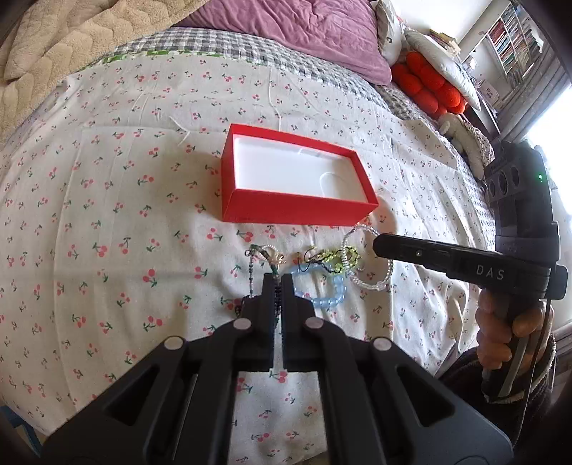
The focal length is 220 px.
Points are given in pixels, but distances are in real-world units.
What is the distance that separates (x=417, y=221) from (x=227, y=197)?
0.33m

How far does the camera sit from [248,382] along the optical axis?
0.16 m

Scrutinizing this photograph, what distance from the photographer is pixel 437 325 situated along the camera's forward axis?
0.27 metres

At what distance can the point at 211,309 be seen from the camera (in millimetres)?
178

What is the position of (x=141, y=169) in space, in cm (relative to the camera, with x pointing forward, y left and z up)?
(20.5, 14.9, 6.2)

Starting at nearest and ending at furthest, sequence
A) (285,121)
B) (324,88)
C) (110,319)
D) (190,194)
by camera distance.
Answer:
(110,319), (190,194), (285,121), (324,88)

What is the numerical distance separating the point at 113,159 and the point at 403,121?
685 millimetres

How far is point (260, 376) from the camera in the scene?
0.16 m

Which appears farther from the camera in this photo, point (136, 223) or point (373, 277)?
point (373, 277)

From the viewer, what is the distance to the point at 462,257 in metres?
0.10

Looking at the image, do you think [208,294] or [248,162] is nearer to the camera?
[208,294]

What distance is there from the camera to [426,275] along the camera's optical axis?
30.1 cm

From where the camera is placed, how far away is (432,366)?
0.23 meters

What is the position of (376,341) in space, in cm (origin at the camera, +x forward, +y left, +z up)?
(6.5, -3.5, -4.1)

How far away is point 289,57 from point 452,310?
2.123 feet

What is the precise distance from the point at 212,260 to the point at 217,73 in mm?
320

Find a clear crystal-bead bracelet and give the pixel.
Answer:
(368, 260)

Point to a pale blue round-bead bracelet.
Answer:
[331,290]

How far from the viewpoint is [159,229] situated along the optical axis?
0.618 ft
